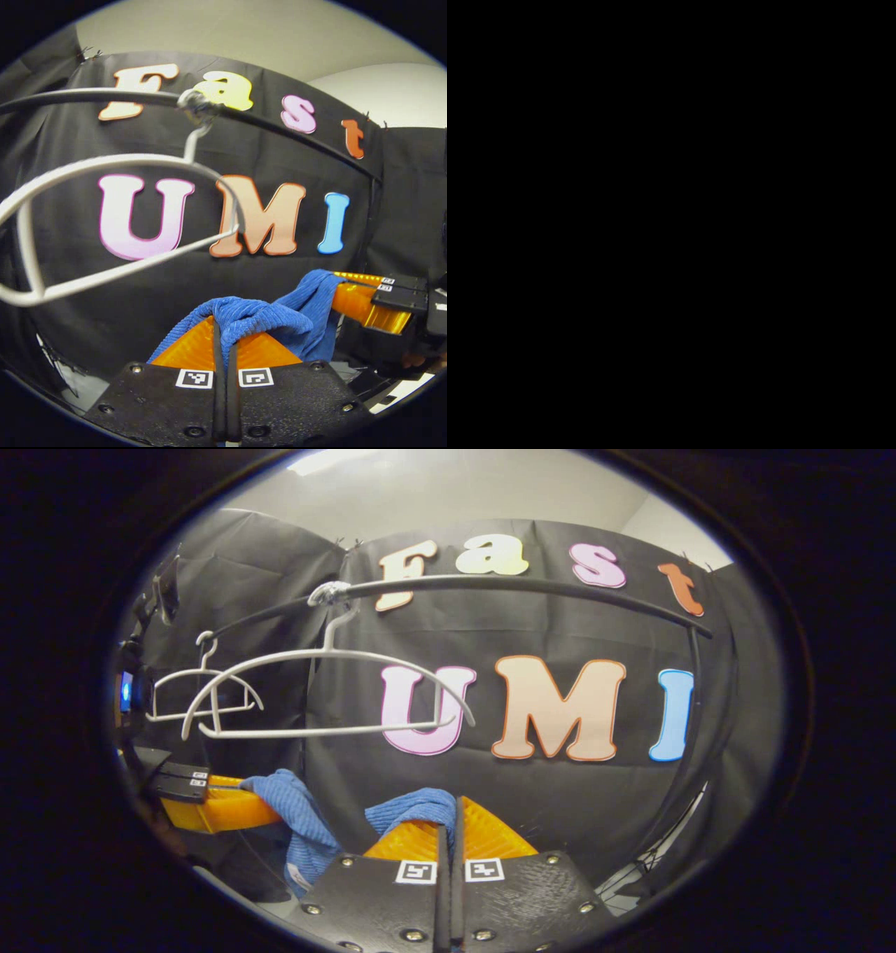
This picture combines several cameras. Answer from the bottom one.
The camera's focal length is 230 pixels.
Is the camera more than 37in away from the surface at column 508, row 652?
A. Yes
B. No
B.
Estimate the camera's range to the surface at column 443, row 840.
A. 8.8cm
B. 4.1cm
A.
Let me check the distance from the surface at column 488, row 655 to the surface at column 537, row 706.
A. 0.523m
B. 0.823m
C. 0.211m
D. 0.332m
C.
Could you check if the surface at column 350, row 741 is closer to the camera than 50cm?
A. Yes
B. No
B.
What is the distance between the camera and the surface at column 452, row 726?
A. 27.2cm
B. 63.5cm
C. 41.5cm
B.
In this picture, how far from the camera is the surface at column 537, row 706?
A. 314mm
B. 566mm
B.
